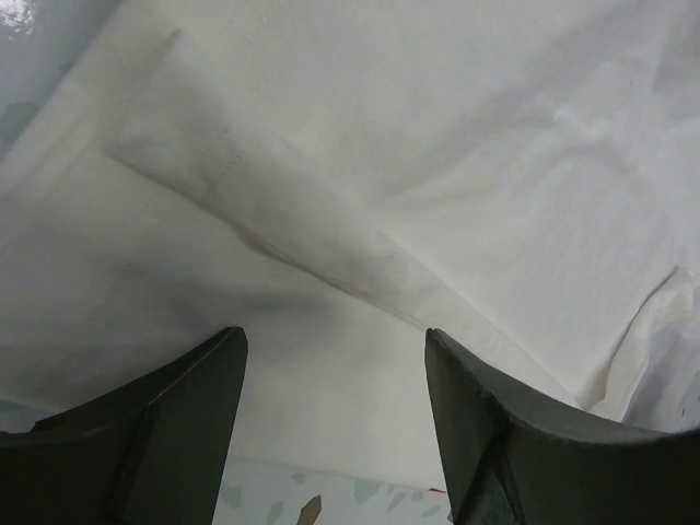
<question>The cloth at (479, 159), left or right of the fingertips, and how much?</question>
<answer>6.6 centimeters to the right</answer>
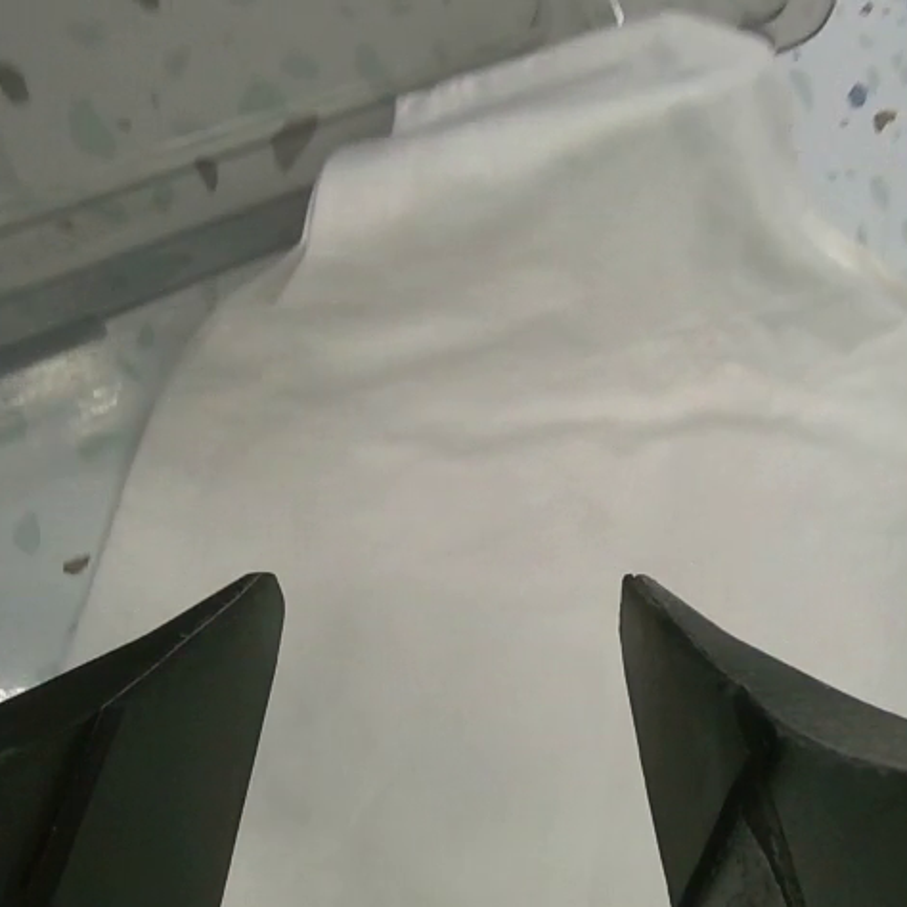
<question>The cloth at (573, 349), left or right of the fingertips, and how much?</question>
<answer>4.7 centimeters to the right</answer>
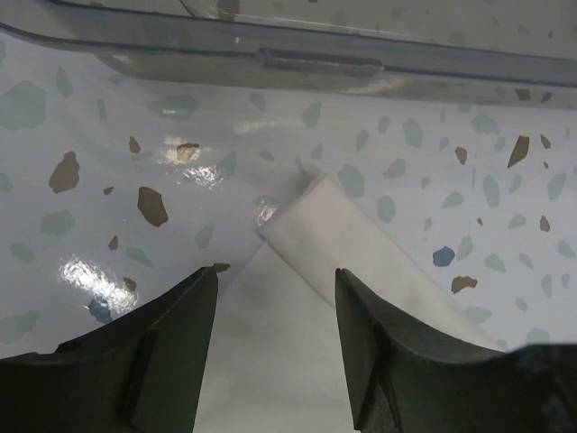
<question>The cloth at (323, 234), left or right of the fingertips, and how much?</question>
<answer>2.5 centimeters to the right</answer>
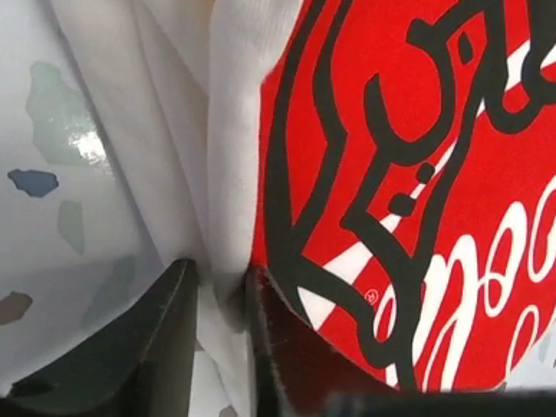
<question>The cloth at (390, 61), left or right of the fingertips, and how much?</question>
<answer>4.7 centimeters to the right</answer>
